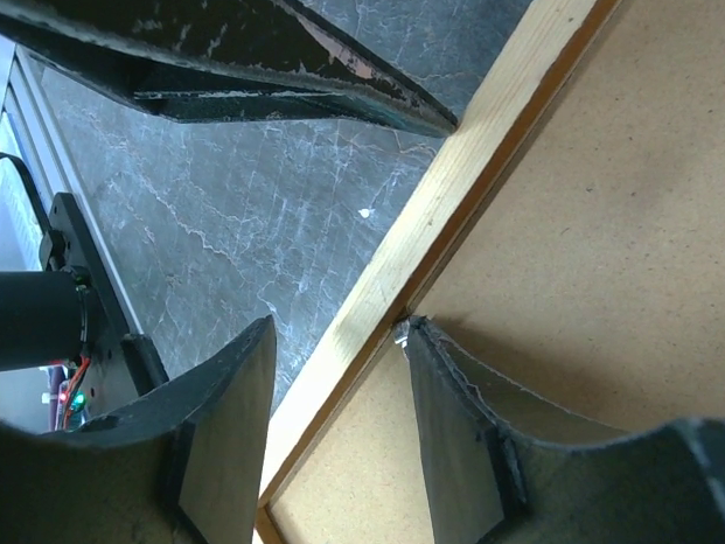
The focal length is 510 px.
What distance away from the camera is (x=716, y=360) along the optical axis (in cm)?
10.6

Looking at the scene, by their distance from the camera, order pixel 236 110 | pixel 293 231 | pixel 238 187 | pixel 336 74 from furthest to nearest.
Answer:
pixel 238 187 → pixel 293 231 → pixel 236 110 → pixel 336 74

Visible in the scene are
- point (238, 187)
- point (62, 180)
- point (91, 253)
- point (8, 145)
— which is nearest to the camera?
point (238, 187)

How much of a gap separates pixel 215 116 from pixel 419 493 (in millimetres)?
126

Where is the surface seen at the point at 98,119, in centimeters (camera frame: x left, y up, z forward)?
(18.4, 10.6, 34.5)

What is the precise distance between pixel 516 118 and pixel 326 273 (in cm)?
9.6

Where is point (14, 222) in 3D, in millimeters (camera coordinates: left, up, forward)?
(333, 47, 470)

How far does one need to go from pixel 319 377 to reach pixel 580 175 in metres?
0.102

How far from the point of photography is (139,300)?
0.999ft

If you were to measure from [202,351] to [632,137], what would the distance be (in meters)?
0.213

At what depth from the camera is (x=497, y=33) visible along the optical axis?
0.489ft

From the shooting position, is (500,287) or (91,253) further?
(91,253)

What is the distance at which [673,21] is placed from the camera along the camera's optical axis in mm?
111

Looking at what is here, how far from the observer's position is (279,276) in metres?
0.215

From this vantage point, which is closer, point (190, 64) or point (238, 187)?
point (190, 64)

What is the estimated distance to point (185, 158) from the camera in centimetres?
26.7

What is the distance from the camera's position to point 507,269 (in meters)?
0.136

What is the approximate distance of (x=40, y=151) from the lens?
42.7 cm

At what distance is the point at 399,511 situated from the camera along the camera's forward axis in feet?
0.526

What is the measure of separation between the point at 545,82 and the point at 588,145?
1.8cm

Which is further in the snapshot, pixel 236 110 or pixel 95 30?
pixel 236 110

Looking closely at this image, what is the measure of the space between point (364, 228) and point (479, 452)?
12.3cm

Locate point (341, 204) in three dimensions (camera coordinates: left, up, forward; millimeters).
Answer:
(8, 25, 191)
